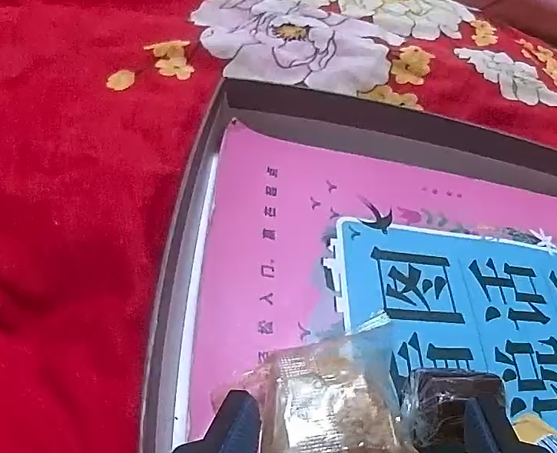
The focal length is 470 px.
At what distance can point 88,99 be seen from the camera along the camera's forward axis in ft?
0.802

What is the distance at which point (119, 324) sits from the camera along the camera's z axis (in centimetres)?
16.3

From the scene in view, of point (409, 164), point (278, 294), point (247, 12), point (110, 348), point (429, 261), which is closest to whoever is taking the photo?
point (110, 348)

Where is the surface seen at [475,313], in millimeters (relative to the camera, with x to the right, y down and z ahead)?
(85, 37, 191)

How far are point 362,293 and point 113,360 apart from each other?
10.1 centimetres

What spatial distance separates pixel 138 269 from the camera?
0.177 m

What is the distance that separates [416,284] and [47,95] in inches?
8.70

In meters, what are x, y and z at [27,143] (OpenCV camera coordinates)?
(-0.127, -0.043, 0.211)

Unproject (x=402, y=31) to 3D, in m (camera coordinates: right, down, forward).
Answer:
(0.103, -0.178, 0.391)

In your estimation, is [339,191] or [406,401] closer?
[406,401]

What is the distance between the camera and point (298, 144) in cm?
24.5

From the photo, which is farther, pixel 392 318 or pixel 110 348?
pixel 392 318

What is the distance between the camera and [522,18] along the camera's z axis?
1.796 feet

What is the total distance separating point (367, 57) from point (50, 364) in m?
0.274

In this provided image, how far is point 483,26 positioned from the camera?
0.423 meters

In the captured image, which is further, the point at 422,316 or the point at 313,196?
the point at 313,196

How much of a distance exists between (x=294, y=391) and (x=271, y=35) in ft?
0.895

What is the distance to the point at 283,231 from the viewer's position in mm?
204

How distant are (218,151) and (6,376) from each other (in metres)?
0.135

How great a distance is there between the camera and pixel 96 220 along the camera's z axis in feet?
0.614

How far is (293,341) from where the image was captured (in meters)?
0.170

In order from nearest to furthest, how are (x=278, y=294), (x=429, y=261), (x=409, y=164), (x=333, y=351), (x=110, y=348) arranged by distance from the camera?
(x=333, y=351), (x=110, y=348), (x=278, y=294), (x=429, y=261), (x=409, y=164)

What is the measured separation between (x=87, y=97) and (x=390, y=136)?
0.560 ft
